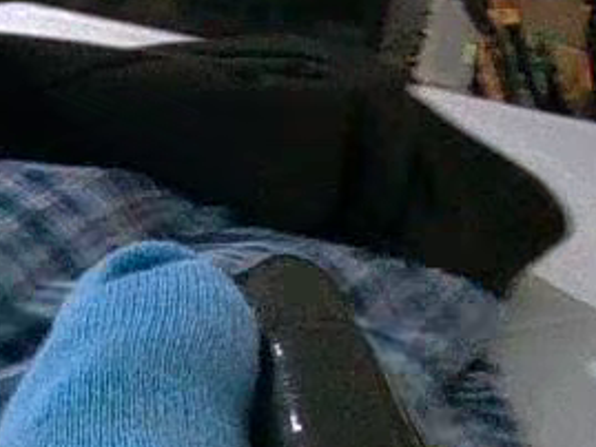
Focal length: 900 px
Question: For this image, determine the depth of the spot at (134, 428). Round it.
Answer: about 6 centimetres

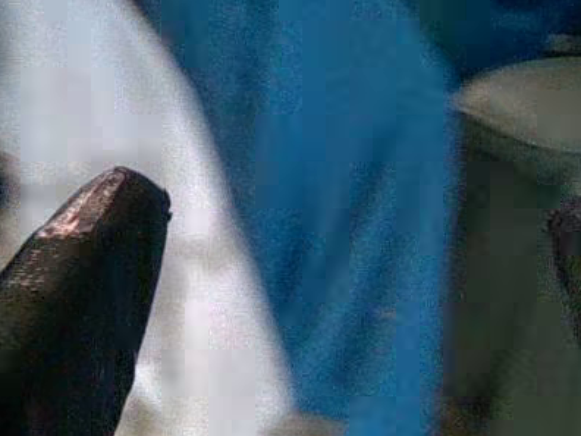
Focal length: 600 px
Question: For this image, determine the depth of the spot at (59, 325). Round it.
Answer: about 6 centimetres

